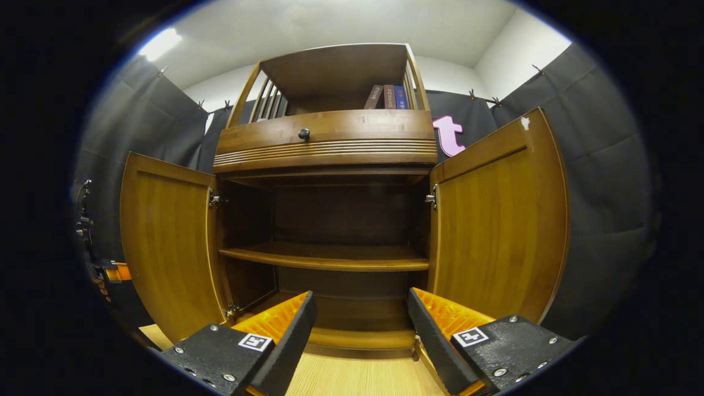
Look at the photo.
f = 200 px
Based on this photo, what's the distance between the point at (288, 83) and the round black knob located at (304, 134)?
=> 59.9 cm.
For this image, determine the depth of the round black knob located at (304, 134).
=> 39.5 cm.
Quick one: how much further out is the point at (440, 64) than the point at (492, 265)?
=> 141.5 cm.
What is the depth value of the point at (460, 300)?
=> 23.9 cm.
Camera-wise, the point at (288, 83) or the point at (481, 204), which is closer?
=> The point at (481, 204).
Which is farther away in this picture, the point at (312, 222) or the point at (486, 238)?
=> The point at (312, 222).
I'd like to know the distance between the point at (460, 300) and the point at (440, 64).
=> 253.3 cm.
